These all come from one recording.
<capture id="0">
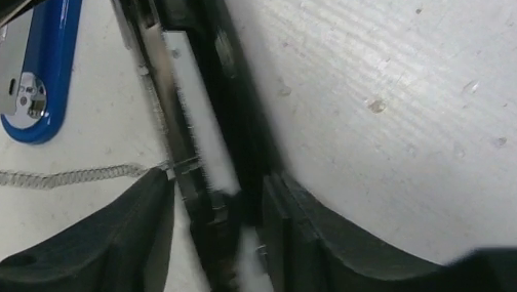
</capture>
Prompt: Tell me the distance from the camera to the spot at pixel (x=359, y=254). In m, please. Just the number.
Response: 0.080

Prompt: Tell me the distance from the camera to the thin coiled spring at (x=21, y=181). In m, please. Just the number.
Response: 0.223

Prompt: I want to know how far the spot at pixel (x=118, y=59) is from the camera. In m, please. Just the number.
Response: 0.208

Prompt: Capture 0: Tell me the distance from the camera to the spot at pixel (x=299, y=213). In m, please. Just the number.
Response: 0.103

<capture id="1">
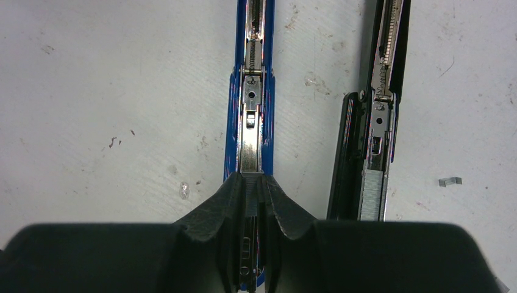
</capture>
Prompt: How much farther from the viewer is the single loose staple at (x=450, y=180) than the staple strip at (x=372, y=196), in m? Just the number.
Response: 0.028

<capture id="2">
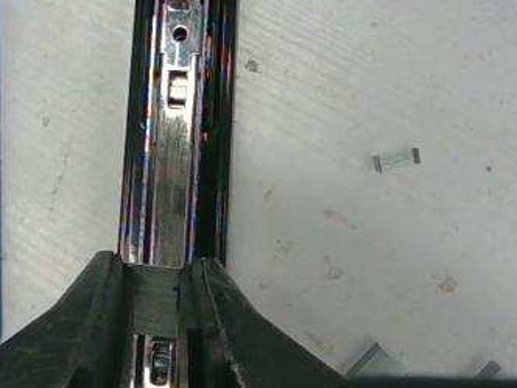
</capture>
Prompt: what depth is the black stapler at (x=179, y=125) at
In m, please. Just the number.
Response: 0.191

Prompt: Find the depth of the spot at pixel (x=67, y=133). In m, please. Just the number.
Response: 0.216

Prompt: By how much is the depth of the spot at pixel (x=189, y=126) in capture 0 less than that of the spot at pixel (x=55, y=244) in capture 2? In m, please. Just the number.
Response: 0.076

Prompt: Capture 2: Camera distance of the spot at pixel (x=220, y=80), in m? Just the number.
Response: 0.205

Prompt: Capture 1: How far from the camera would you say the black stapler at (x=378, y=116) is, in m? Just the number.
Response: 0.167

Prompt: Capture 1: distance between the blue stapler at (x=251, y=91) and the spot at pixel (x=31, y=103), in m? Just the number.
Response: 0.163

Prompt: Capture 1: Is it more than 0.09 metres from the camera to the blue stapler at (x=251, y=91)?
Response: Yep.

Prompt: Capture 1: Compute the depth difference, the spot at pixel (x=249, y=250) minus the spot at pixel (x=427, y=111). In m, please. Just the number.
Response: -0.043

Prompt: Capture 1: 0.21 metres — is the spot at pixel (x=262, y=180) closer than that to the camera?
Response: Yep.

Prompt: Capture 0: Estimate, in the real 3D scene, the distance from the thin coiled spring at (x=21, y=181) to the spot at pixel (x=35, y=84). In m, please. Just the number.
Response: 0.052

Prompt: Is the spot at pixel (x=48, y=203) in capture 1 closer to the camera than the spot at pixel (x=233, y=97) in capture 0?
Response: Nope.

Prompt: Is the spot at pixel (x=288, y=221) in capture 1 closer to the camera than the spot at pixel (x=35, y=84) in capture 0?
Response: Yep.

